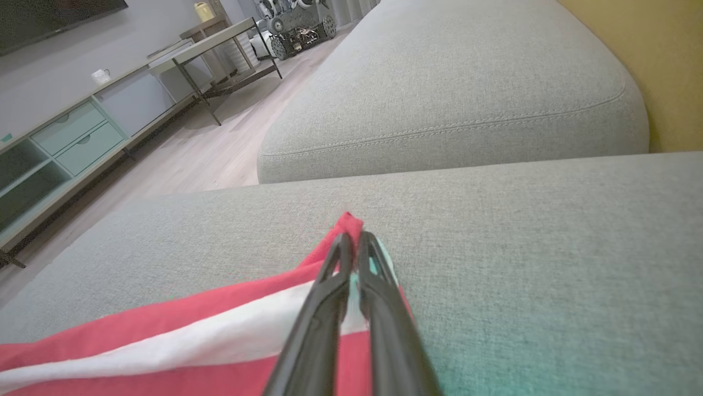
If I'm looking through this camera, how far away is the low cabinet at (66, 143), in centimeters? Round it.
157 centimeters

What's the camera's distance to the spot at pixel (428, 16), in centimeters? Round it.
59 centimeters

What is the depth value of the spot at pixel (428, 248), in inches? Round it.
6 inches

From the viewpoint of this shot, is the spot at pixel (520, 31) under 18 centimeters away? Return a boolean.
False

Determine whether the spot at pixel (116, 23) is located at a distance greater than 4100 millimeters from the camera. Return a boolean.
False

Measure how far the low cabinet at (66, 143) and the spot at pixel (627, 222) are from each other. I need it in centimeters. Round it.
241 centimeters

